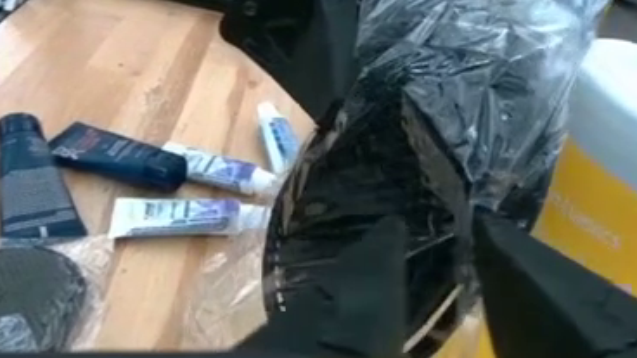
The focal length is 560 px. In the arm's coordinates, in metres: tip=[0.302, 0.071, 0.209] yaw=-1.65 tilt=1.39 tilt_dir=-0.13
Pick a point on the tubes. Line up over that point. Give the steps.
Tubes: at (201, 173)
Where the gripper would land: below the picture
Gap right in the picture ≈ -0.102 m
Gap up in the picture ≈ 0.254 m
Picture right, in the arm's axes = (cos(yaw), sin(yaw)) = (cos(-1.65), sin(-1.65)) = (-0.079, -0.997)
Picture up, in the arm's axes = (-sin(yaw), cos(yaw)) = (0.997, -0.079)
Move = gap right × picture right + gap up × picture up = -0.102 × (-0.079, -0.997) + 0.254 × (0.997, -0.079) = (0.261, 0.082) m
Goal = tip + move = (0.302, 0.071) + (0.261, 0.082) = (0.563, 0.153) m
Length of the move = √(0.261² + 0.082²) = 0.274 m
Lined up to begin with (within 0.02 m)? 0.274 ≥ 0.02, so no
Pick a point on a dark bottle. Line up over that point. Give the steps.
Dark bottle: at (28, 173)
Where the gripper would land: below the picture
Gap right in the picture ≈ -0.200 m
Gap up in the picture ≈ 0.209 m
Picture right, in the arm's axes = (cos(yaw), sin(yaw)) = (cos(-1.65), sin(-1.65)) = (-0.079, -0.997)
Picture up, in the arm's axes = (-sin(yaw), cos(yaw)) = (0.997, -0.079)
Move = gap right × picture right + gap up × picture up = -0.200 × (-0.079, -0.997) + 0.209 × (0.997, -0.079) = (0.224, 0.183) m
Goal = tip + move = (0.302, 0.071) + (0.224, 0.183) = (0.526, 0.254) m
Length of the move = √(0.224² + 0.183²) = 0.289 m
Lined up to begin with (within 0.02 m)? 0.289 ≥ 0.02, so no
